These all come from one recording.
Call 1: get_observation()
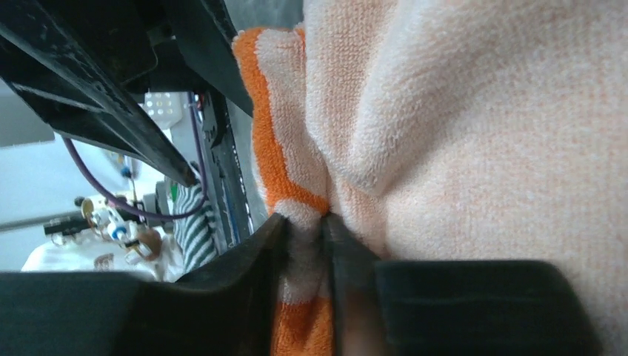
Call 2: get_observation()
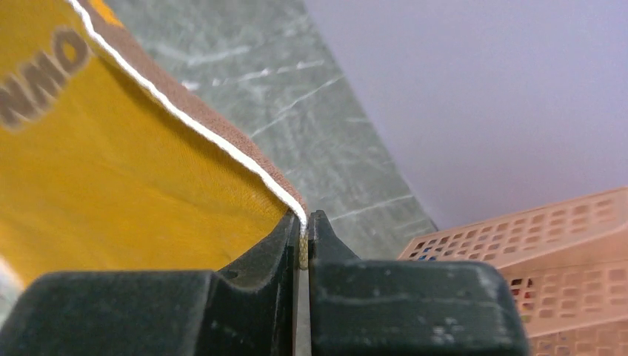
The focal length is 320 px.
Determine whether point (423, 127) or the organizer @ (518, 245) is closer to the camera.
The organizer @ (518, 245)
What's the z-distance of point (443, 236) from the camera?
46.6 cm
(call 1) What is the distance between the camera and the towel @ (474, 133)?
8.7 cm
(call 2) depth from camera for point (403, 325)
3.1 cm
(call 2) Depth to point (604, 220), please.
30.0 cm
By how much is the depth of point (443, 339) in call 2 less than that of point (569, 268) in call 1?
4.3 cm
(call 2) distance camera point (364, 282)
3.3 cm
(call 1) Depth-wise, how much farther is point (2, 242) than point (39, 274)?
211.0 cm
